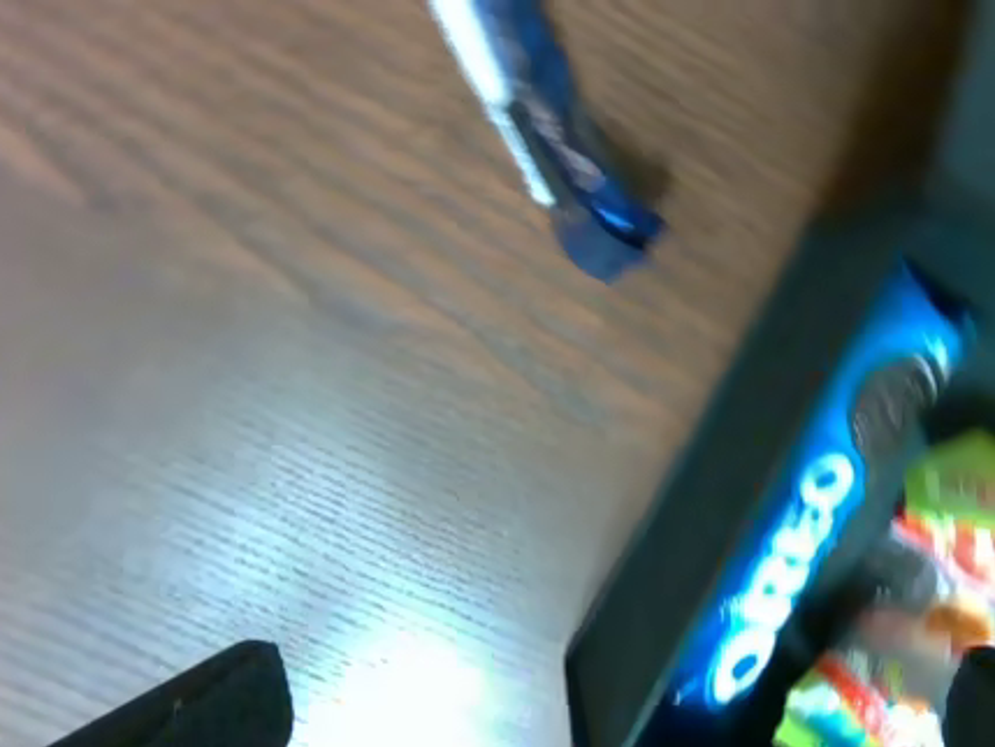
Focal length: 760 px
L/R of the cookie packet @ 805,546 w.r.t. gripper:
Right
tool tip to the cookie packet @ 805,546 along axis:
4.6 in
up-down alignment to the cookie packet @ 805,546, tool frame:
Down by 2.4 in
